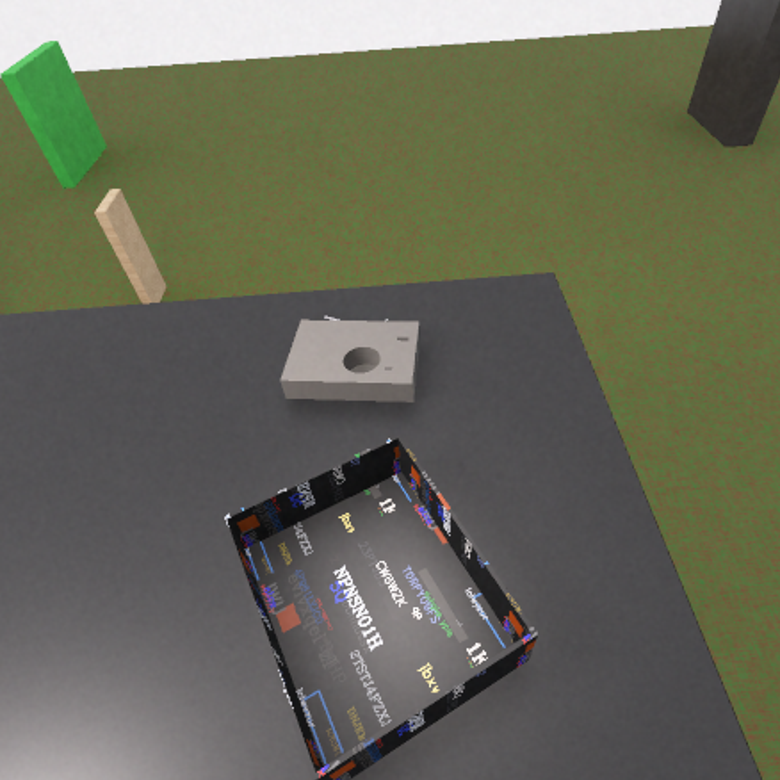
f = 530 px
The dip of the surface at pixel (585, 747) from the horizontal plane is 0 degrees.
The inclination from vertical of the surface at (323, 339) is 90 degrees.
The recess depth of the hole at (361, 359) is 1 inch.
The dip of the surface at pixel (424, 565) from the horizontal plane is 0 degrees.
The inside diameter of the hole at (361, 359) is 2 inches.
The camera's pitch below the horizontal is 47 degrees.
